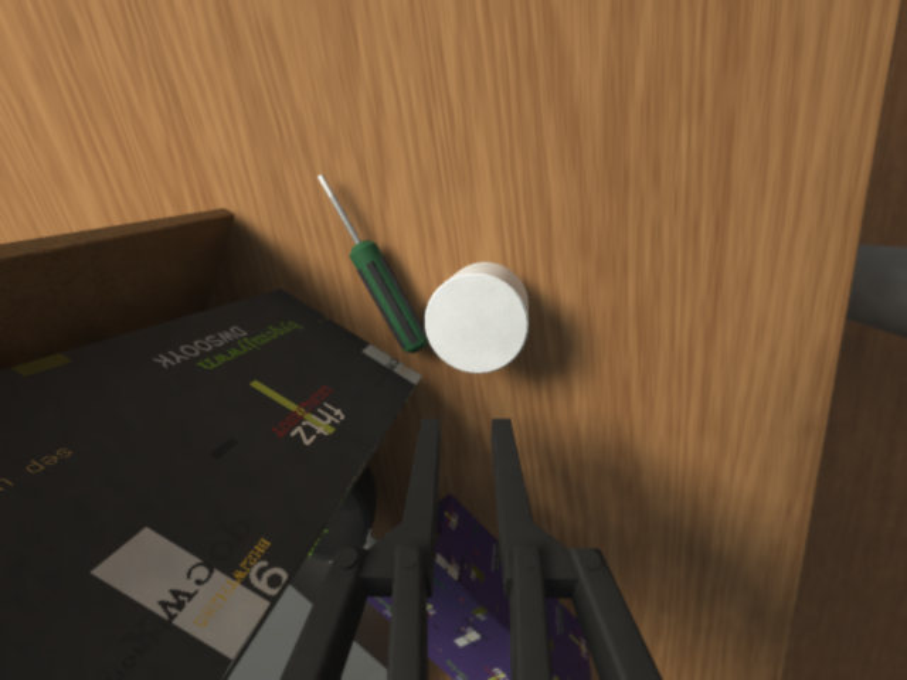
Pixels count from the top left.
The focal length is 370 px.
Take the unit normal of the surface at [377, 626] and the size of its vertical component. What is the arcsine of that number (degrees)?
0 deg
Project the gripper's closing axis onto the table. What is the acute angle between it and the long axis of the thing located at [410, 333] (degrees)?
63 deg
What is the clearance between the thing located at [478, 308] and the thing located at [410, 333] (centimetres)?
1.0 cm
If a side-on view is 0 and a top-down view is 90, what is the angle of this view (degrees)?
68 deg
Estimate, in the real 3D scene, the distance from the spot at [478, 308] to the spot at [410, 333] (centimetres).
4.5 cm
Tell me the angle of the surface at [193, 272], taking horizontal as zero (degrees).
78 deg
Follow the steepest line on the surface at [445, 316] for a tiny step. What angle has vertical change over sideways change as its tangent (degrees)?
0 deg
